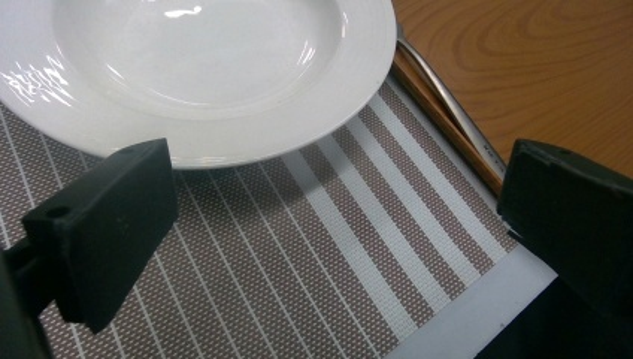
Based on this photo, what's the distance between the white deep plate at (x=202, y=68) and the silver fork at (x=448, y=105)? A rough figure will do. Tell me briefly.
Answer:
152mm or so.
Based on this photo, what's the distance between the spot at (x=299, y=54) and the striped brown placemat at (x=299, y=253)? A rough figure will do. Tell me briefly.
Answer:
123mm or so.
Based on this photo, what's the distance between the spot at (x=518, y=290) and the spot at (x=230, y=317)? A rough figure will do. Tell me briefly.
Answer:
146mm or so.
